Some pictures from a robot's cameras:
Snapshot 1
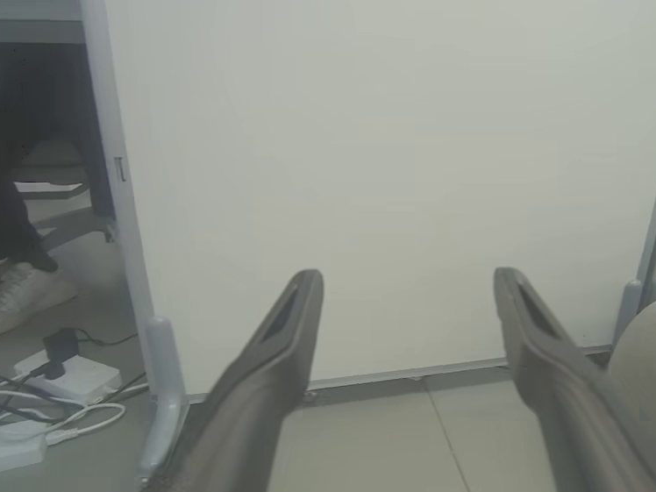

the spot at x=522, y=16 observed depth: 59.0 cm
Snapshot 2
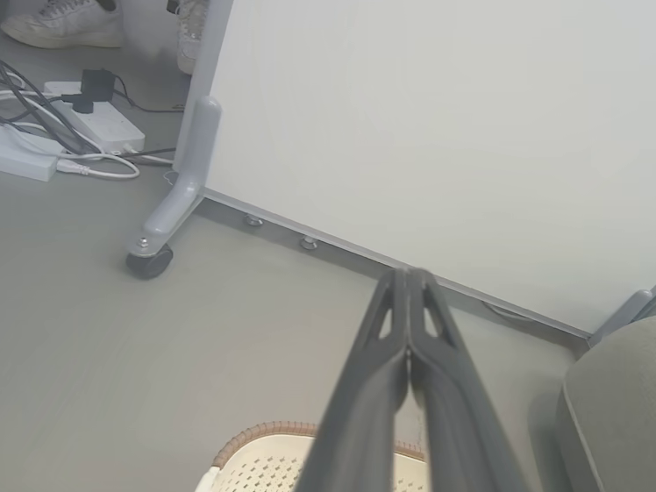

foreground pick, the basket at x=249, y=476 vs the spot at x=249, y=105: The basket at x=249, y=476
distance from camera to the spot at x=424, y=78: 61.0 cm
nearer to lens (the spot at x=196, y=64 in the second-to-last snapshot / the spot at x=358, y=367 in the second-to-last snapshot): The spot at x=196, y=64 in the second-to-last snapshot
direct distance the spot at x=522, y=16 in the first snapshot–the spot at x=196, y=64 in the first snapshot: 47.4 cm
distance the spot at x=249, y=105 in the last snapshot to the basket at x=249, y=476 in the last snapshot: 49.6 cm
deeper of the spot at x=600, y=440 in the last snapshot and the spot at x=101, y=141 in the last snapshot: The spot at x=101, y=141 in the last snapshot
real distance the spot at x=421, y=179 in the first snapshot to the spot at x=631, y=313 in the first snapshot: 57.8 cm
